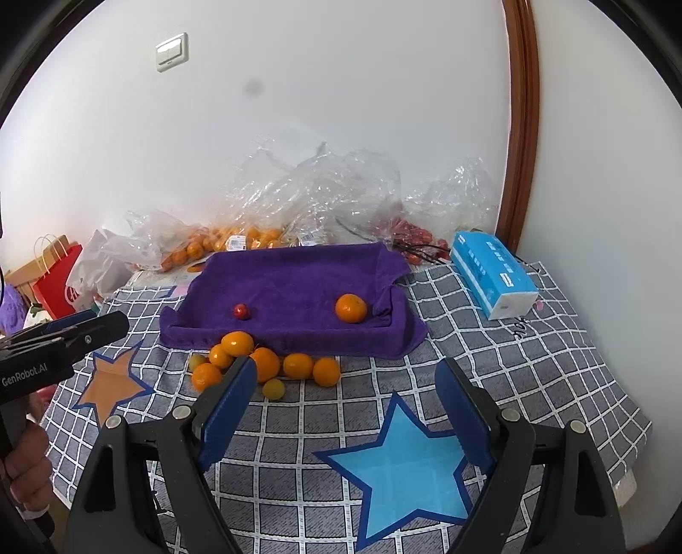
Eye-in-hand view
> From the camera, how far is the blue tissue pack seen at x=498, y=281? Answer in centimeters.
32.4 cm
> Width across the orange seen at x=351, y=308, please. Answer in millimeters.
43 mm
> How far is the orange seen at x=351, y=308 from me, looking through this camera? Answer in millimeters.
346 mm
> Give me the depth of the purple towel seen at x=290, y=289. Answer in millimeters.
424 mm
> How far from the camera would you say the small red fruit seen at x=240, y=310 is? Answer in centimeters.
36.3 cm
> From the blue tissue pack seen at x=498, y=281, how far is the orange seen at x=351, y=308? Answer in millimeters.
209 mm
